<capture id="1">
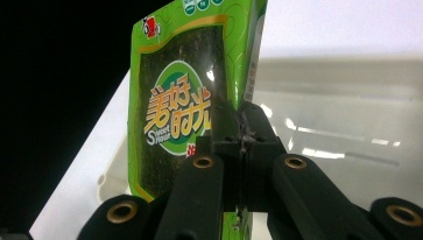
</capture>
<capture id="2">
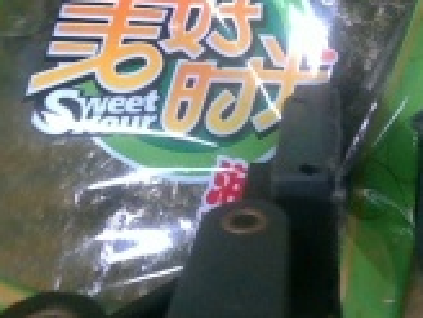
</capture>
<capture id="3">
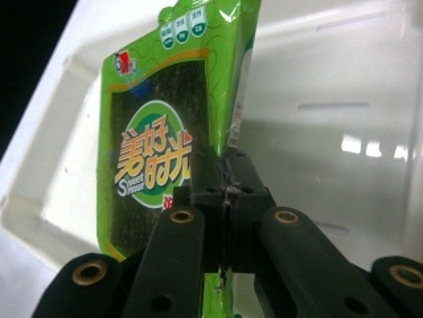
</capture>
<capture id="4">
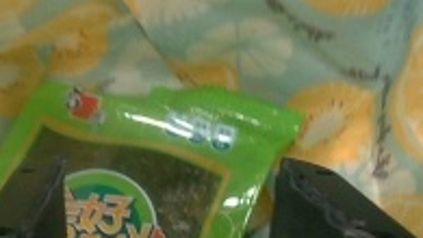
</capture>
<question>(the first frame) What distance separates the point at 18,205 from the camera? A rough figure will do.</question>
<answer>47 cm</answer>
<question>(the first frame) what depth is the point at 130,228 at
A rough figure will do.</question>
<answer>5 cm</answer>
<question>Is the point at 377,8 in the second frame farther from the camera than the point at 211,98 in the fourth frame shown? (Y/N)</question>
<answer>N</answer>
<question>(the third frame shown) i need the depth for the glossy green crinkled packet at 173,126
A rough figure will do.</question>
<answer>14 cm</answer>
